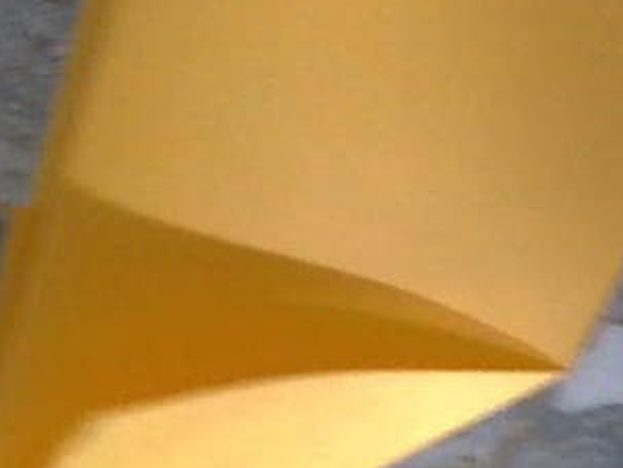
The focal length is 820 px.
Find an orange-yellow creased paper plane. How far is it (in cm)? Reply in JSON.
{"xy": [417, 30], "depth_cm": 12.3}
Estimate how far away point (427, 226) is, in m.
0.131
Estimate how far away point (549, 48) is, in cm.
12.9
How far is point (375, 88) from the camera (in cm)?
12.3
